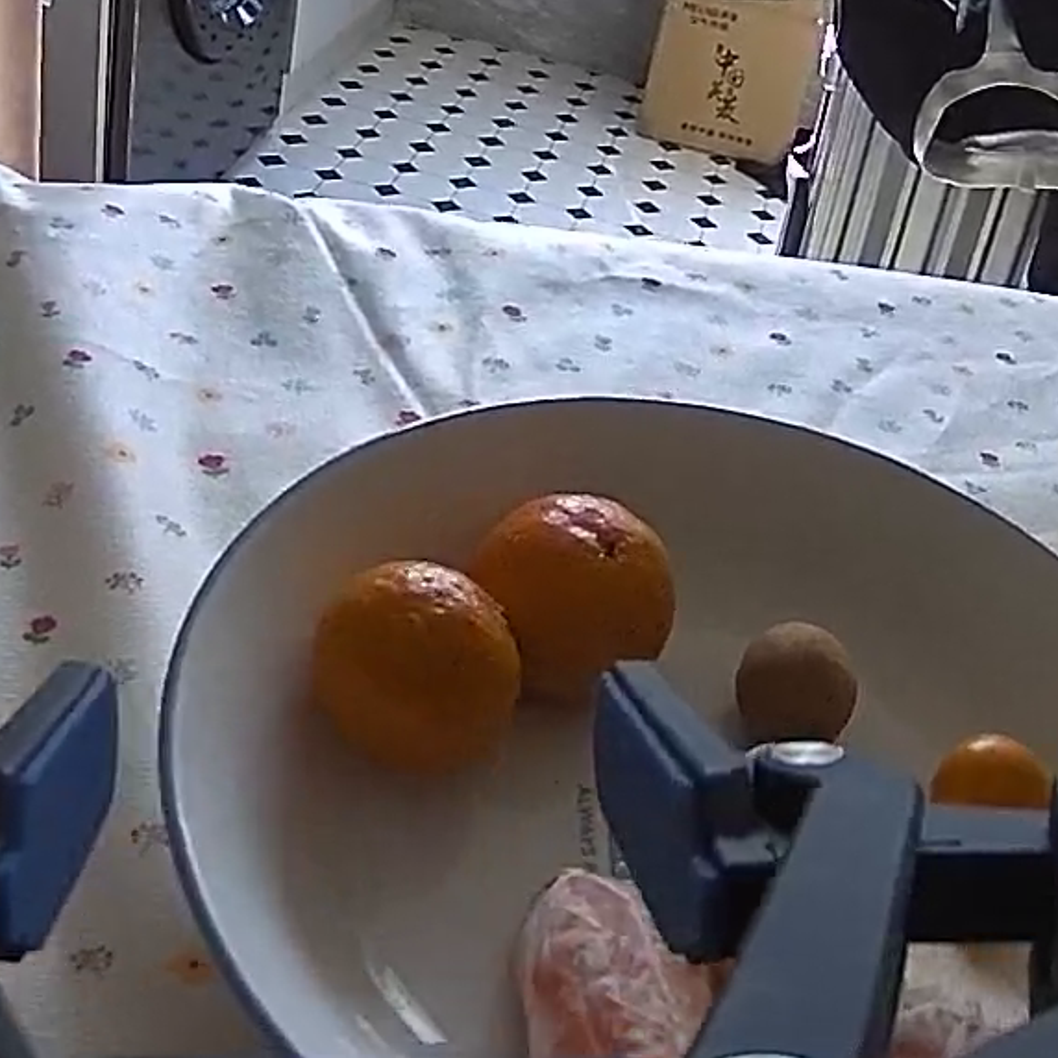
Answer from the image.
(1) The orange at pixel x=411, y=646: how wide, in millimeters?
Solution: 37
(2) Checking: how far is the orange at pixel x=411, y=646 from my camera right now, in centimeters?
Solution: 23.4
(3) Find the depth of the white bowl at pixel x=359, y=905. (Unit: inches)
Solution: 8.5
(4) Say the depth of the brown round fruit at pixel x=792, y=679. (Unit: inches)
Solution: 10.0
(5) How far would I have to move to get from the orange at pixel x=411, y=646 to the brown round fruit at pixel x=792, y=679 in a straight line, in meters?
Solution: 0.079
